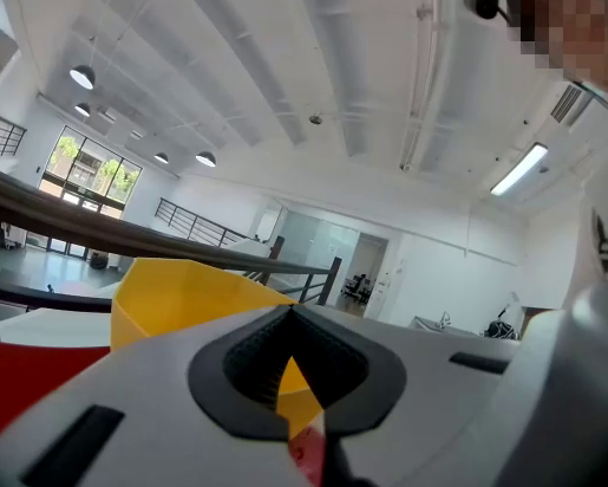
Input: What distance separates the surface at 394,86 from the camera?
Options: 3.9 meters | 1.8 meters
Output: 1.8 meters
Input: What distance separates the surface at 180,149 from the camera?
Options: 7.5 meters | 12.3 meters | 4.6 meters
Output: 4.6 meters
Input: What distance separates the surface at 437,166 from the camera?
Options: 4.4 meters | 3.0 meters | 2.0 meters | 6.5 meters
Output: 3.0 meters
Input: What distance separates the surface at 193,160 from the camera?
Options: 10.1 meters | 2.2 meters | 4.8 meters
Output: 4.8 meters
